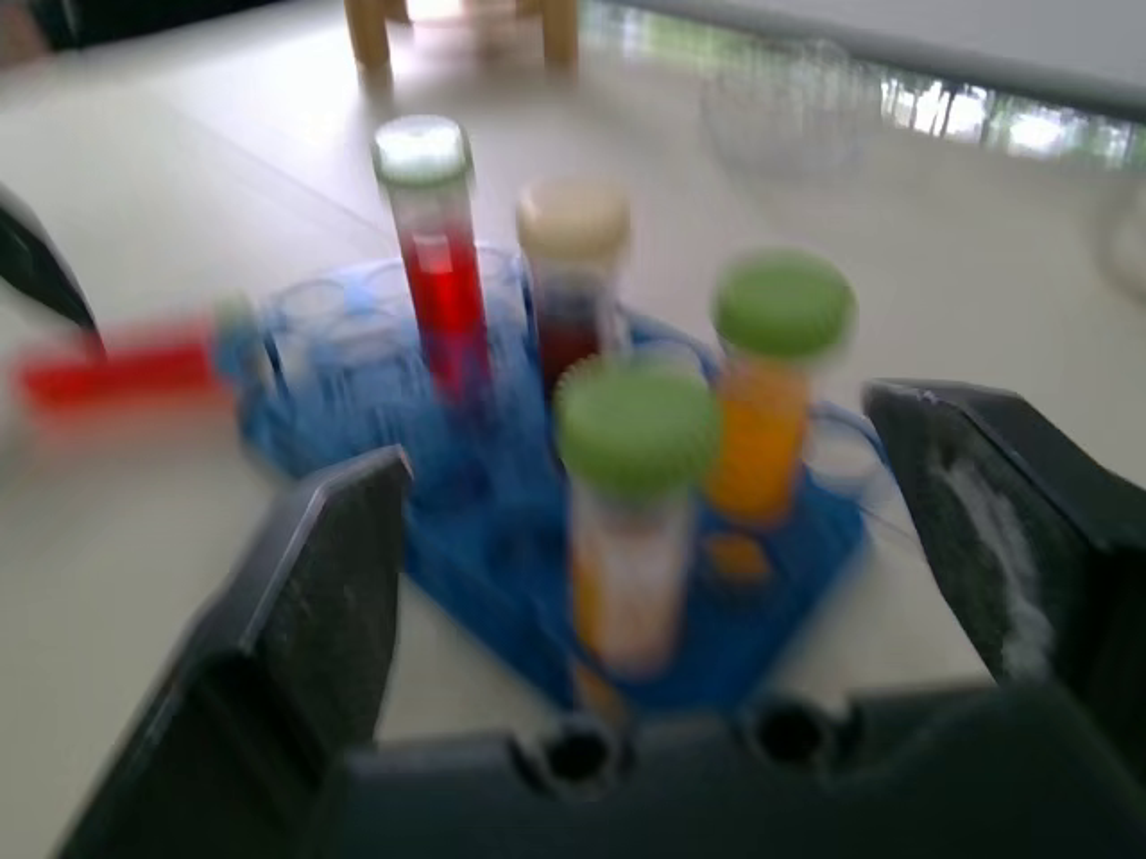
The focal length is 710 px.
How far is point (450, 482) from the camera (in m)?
0.239
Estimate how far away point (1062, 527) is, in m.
0.060
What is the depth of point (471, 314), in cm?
27.7
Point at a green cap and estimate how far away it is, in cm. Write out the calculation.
Pixel: (785, 303)
Edge pixels: (713, 305), (853, 305)
Size in pixels = 853 − 713 = 140 px
True size ≈ 3.5 cm
Depth = focal length × true size ÷ size in pixels = 710 × 3.5 ÷ 140 = 17.8 cm
